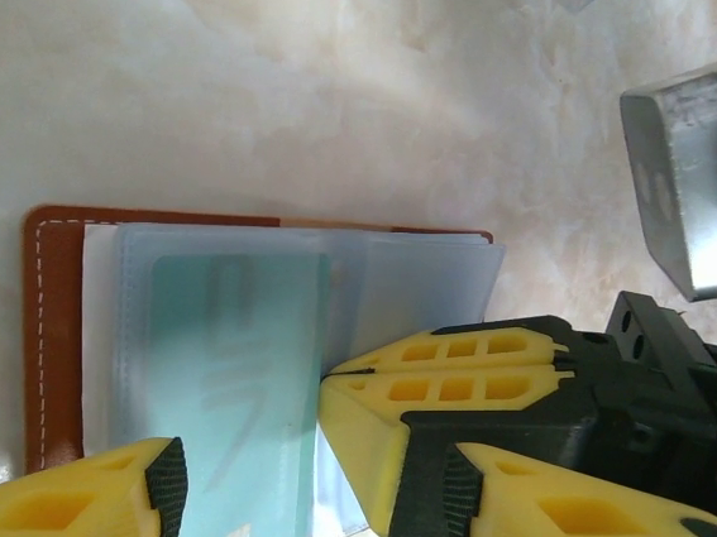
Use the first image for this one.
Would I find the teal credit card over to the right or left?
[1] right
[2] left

[2]

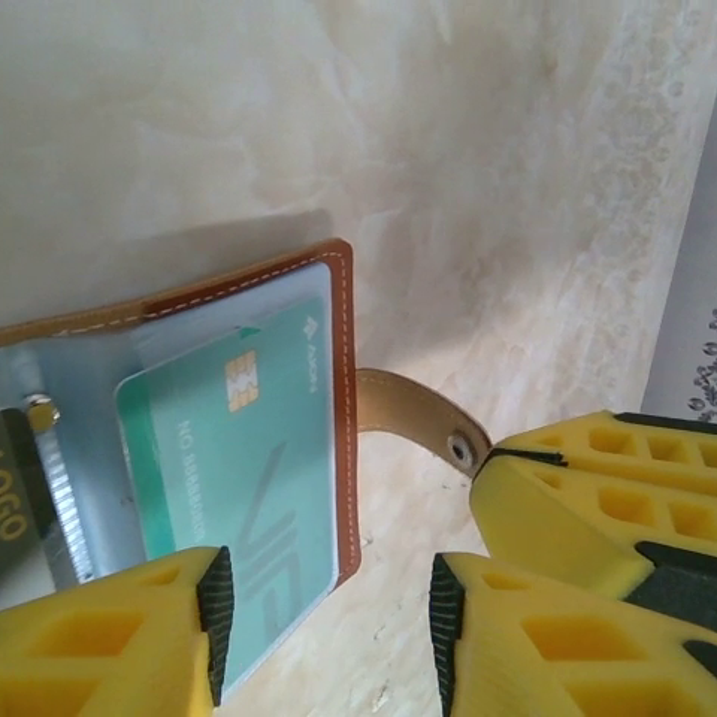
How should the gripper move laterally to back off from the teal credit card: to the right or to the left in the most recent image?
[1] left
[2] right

[2]

